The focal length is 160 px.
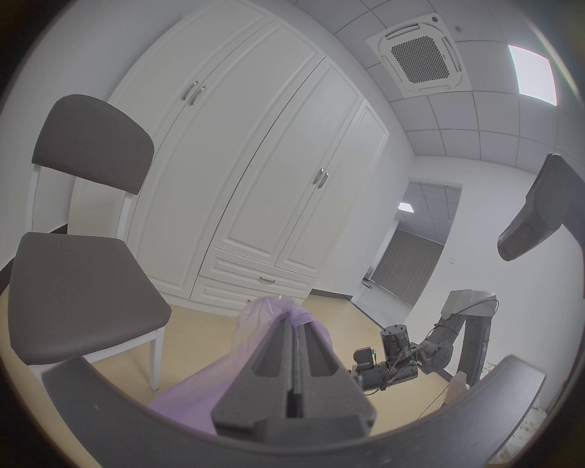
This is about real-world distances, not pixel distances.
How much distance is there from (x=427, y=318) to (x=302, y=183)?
7.504 feet

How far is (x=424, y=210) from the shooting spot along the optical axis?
376.6 cm

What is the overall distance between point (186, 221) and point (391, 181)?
2.559 metres

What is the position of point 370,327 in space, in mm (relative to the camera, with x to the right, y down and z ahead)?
(1037, 1240, 1788)

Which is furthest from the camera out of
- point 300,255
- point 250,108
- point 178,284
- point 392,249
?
point 392,249

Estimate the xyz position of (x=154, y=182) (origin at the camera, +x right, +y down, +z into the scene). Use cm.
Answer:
(-60.3, -22.9, 53.4)

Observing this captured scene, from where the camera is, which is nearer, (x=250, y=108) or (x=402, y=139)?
(x=250, y=108)

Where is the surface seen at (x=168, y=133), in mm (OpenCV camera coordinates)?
(-532, -436, 493)

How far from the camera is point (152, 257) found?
619 millimetres

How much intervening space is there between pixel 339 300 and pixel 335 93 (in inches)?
99.47

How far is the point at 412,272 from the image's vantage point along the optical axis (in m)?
5.484

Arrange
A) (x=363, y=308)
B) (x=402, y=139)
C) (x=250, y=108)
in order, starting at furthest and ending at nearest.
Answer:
(x=363, y=308) → (x=402, y=139) → (x=250, y=108)

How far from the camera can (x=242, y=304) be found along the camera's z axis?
93.4 centimetres

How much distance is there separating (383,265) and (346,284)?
5.289m

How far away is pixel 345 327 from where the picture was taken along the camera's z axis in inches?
60.70

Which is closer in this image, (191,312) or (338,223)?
(191,312)

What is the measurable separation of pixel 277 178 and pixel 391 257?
7260 millimetres

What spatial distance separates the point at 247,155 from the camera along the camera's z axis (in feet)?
2.263

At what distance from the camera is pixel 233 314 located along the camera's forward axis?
0.948 meters

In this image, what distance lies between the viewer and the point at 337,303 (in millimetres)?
2189

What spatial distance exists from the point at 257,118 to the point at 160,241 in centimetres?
74.7

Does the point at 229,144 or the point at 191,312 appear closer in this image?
the point at 229,144

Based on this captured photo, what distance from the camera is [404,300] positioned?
5301 mm
